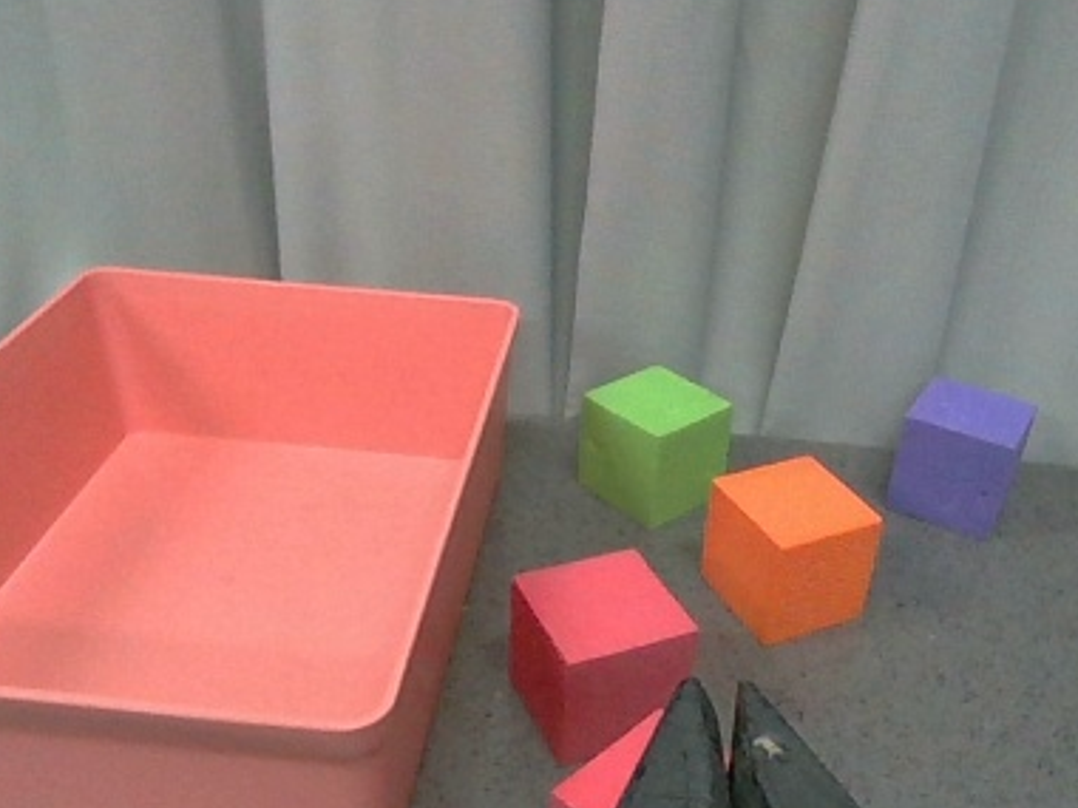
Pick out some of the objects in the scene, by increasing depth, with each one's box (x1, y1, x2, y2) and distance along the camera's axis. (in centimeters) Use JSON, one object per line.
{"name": "red cube", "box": [511, 550, 698, 765], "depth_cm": 44.7}
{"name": "orange cube", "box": [701, 456, 882, 644], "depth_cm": 51.4}
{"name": "green cube", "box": [579, 366, 732, 527], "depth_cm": 59.5}
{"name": "purple cube", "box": [888, 377, 1035, 539], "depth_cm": 61.1}

